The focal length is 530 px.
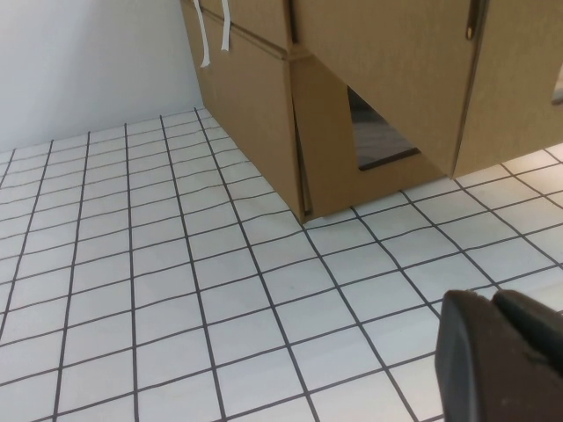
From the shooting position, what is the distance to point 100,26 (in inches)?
25.57

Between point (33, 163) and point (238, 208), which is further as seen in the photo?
point (33, 163)

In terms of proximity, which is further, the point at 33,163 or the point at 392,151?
the point at 33,163

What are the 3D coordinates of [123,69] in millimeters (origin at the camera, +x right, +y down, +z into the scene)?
(-203, -186, 685)

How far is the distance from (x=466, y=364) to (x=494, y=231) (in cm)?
33.4

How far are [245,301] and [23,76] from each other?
468 mm

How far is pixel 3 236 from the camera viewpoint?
0.525 m

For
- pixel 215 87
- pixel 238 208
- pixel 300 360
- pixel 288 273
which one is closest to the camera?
pixel 300 360

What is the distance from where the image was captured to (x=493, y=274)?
36.1 cm

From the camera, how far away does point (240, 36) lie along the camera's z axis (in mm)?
450

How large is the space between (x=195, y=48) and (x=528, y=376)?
63.0 centimetres

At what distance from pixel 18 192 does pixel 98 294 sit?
10.09 inches

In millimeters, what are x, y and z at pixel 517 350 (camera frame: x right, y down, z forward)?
(39, 22, 90)

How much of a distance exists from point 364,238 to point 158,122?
40.8 cm

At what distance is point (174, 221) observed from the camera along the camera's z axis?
493mm

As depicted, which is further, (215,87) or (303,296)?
(215,87)

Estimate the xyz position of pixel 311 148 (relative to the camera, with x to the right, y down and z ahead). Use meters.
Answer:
(0.022, -0.053, 0.414)

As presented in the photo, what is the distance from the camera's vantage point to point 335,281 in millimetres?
382

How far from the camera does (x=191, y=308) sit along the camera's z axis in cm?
38.4

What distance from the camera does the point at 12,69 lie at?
25.73 inches

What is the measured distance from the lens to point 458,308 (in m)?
0.106

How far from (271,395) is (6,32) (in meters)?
0.551

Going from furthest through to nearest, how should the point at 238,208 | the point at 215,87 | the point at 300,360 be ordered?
the point at 215,87 → the point at 238,208 → the point at 300,360
